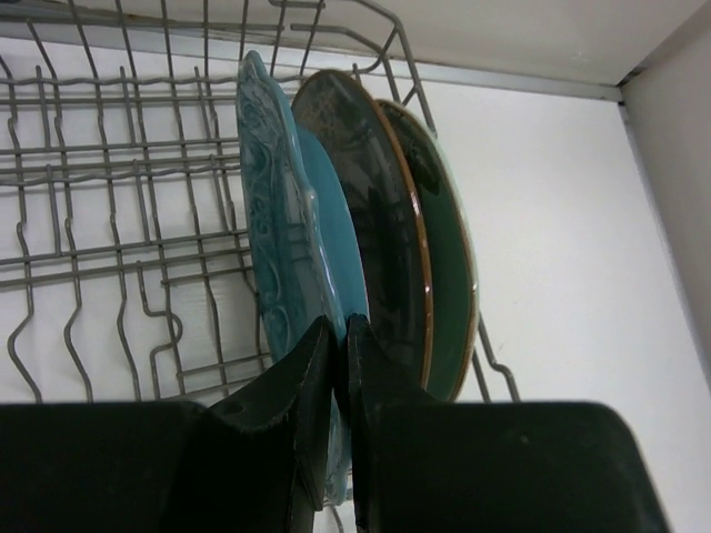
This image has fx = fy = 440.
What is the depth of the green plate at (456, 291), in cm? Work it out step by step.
Physical size: about 12.0 cm
Opposite edges: (416, 118), (461, 386)
Size in pixels = sqrt((461 - 416)^2 + (386 - 118)^2) = 272 px
Depth = focal length * physical size / size in pixels = 440 * 12.0 / 272 = 19.4 cm
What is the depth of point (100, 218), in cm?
32.8
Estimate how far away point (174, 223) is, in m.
0.343
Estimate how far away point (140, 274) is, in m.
0.323
